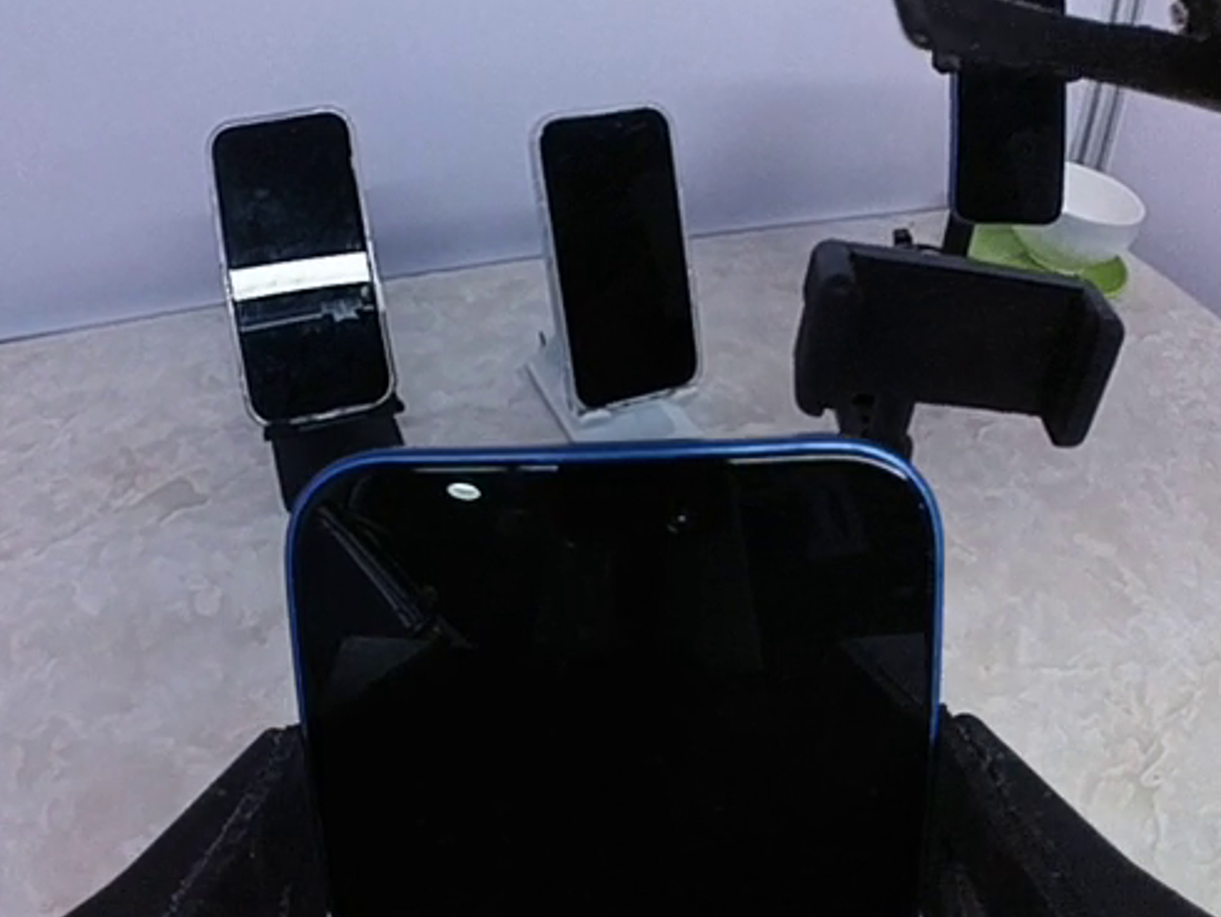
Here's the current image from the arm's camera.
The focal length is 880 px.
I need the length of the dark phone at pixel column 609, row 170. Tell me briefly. 144 mm or so.
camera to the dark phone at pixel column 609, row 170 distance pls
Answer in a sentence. It's roughly 428 mm from the lens.
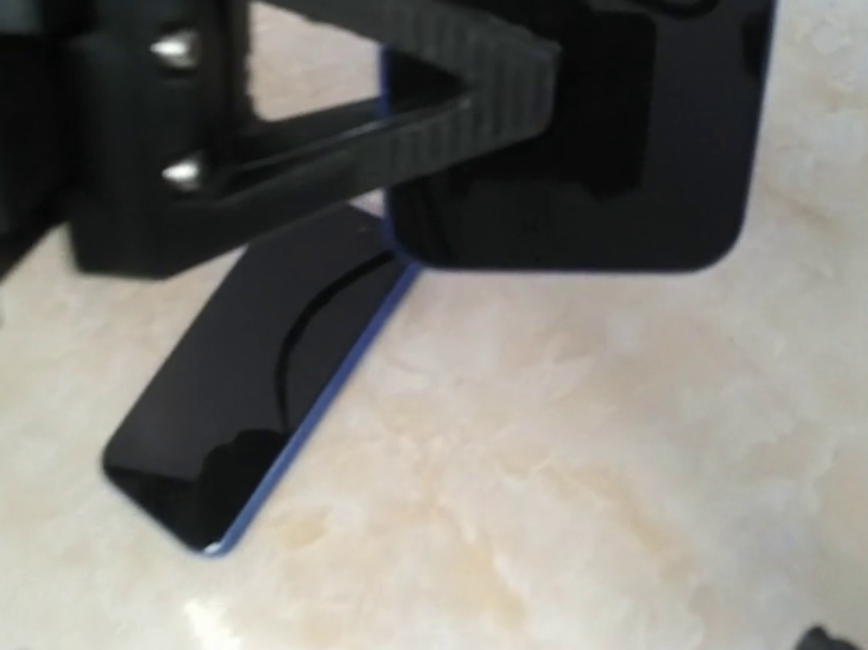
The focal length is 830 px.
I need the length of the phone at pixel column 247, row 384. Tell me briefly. 143 mm or so.
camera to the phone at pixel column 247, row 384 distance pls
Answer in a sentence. It's roughly 308 mm from the lens.
